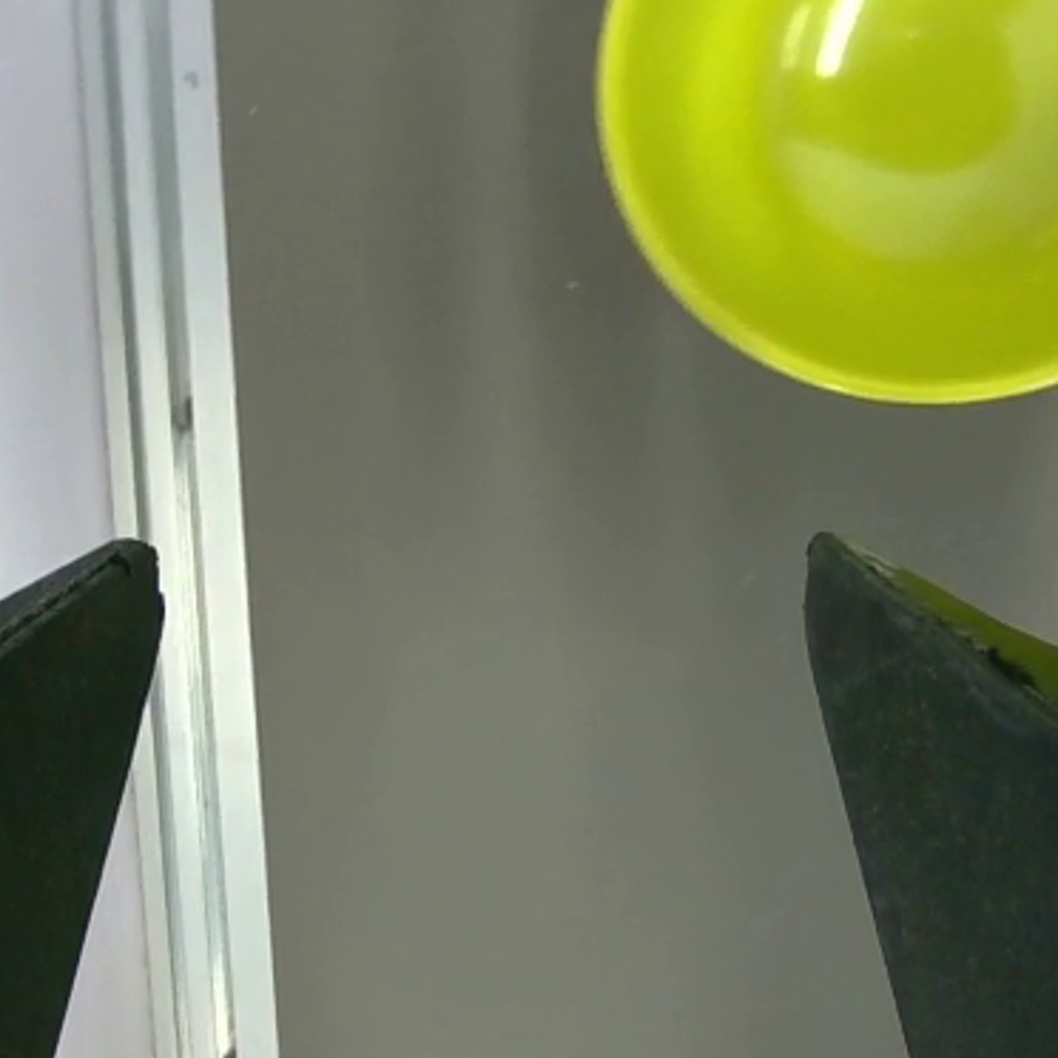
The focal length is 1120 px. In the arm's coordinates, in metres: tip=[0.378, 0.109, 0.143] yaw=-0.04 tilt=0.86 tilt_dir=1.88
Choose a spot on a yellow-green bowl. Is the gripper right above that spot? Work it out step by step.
Yellow-green bowl: at (976, 46)
Going straight down, the gripper lands at: (675, 464)
Error right in the picture ≈ 0.062 m
Error up in the picture ≈ 0.085 m
Picture right, in the arm's axes = (cos(yaw), sin(yaw)) = (cos(-0.04), sin(-0.04)) = (0.999, -0.040)
Picture up, in the arm's axes = (-sin(yaw), cos(yaw)) = (0.040, 0.999)
Move = error right · picture right + error up · picture up = 0.062 · (0.999, -0.040) + 0.085 · (0.040, 0.999) = (0.065, 0.082) m
Target = tip + move = (0.378, 0.109) + (0.065, 0.082) = (0.443, 0.191) m
Distance to move = √(0.065² + 0.082²) = 0.105 m
Lined up (within 0.02 m)? 0.105 ≥ 0.02, so no
